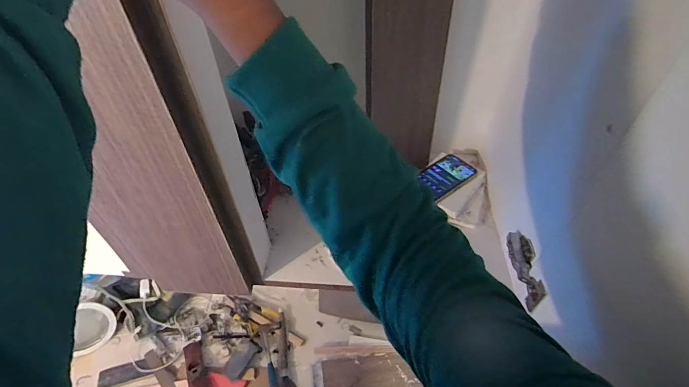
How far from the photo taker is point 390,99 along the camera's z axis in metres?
0.624

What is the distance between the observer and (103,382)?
3.518 feet

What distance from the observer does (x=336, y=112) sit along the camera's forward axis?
0.258 meters

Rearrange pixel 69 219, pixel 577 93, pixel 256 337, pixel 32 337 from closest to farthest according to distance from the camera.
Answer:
pixel 32 337
pixel 69 219
pixel 577 93
pixel 256 337

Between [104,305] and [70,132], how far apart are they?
47.55 inches

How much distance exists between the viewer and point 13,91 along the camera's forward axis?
0.521 feet

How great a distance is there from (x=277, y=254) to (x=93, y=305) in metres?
0.844

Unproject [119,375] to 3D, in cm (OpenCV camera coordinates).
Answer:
(-69.1, 56.1, 108.5)

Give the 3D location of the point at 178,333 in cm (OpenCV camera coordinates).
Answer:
(-54.1, 45.8, 115.1)

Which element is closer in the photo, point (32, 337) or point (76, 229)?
point (32, 337)

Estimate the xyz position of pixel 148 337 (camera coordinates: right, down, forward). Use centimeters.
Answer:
(-63.8, 46.8, 114.8)

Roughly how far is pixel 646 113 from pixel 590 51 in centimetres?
14.2

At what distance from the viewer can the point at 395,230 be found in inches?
11.60

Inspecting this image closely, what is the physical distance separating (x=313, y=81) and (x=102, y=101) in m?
0.225

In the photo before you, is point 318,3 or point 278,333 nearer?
point 318,3

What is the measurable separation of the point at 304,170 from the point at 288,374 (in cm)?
99.8

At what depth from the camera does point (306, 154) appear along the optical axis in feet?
0.897

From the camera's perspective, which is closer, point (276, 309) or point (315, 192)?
point (315, 192)

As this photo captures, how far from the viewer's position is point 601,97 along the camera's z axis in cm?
39.0

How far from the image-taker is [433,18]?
569 mm

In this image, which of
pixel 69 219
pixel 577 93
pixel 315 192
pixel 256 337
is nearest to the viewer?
pixel 69 219

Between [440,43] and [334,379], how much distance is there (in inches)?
37.28

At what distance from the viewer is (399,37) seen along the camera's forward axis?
22.24 inches
